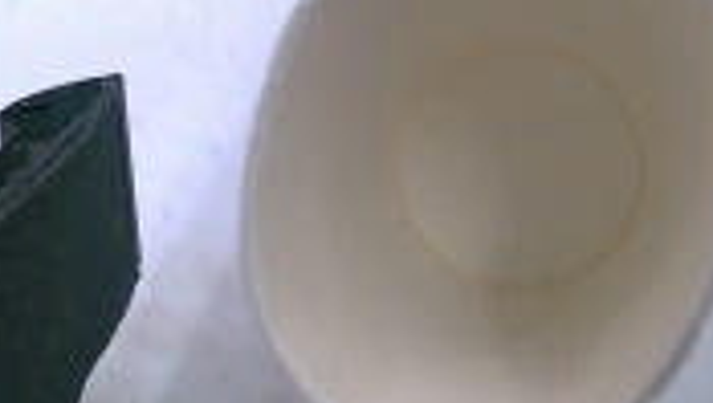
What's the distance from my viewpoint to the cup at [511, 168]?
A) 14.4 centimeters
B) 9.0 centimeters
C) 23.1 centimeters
A) 14.4 centimeters
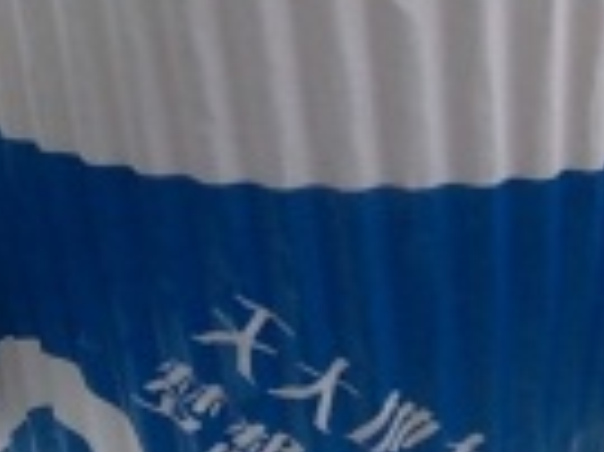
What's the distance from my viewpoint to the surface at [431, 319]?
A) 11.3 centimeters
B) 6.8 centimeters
B) 6.8 centimeters
